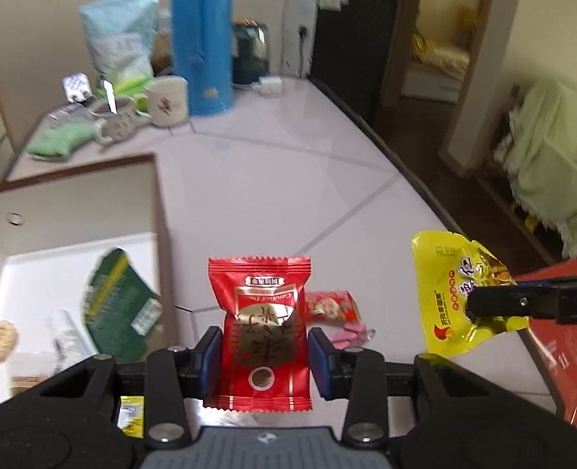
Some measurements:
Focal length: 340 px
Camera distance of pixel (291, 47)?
43.6 in or so.
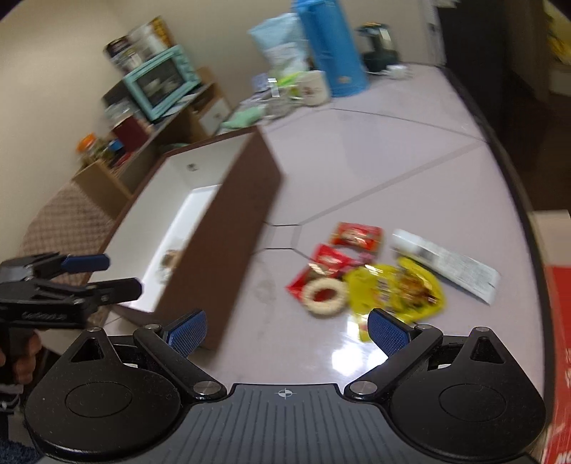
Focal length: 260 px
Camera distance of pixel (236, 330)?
13.3 in or so.
